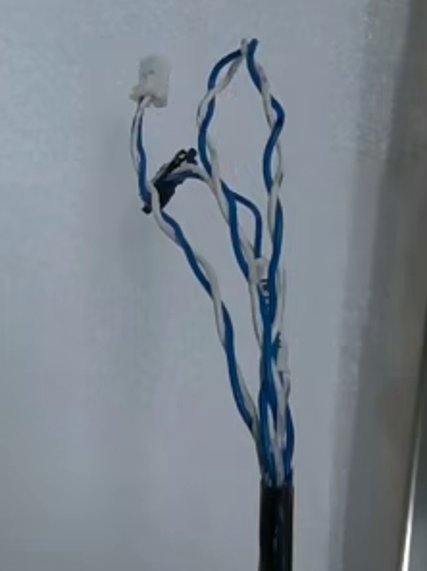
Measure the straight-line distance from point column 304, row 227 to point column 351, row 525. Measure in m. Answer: 0.083 m
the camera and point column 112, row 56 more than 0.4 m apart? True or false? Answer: false
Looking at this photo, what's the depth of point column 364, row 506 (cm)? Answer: 19.8 cm
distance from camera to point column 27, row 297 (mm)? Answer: 180 mm
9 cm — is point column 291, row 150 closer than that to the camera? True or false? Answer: false
